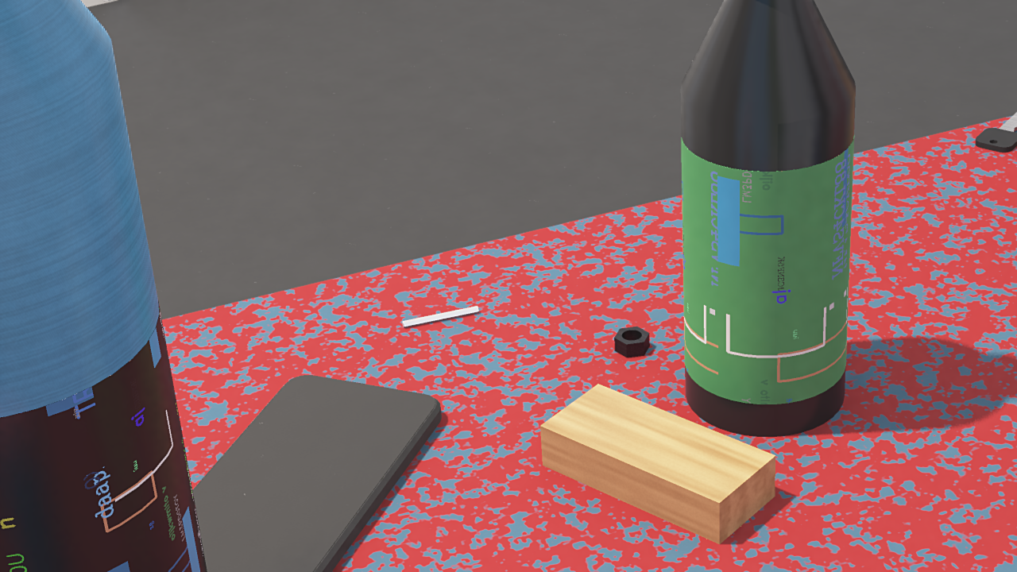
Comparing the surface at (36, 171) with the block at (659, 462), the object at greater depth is the block at (659, 462).
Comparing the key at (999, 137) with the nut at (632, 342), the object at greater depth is the key.
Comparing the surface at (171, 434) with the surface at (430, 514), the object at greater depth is the surface at (430, 514).
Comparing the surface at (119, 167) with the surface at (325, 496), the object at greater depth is the surface at (325, 496).
